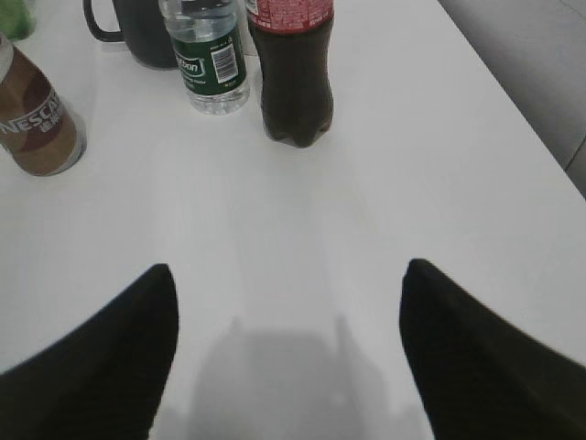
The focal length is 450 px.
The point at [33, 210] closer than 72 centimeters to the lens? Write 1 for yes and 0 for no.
1

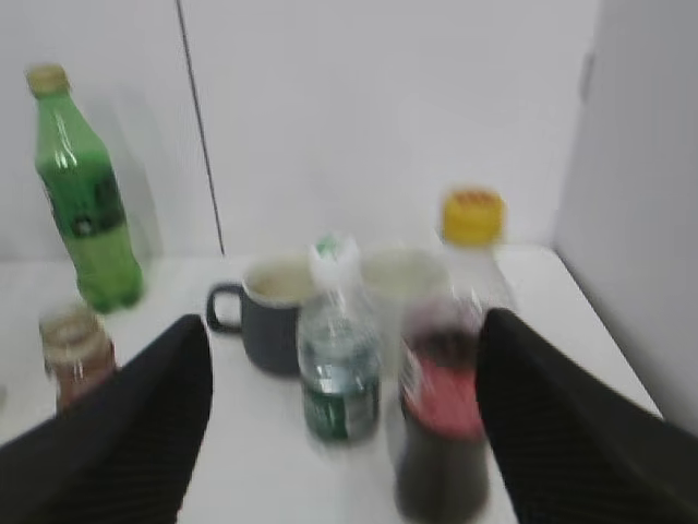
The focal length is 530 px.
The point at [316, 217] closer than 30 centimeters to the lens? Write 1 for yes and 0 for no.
0

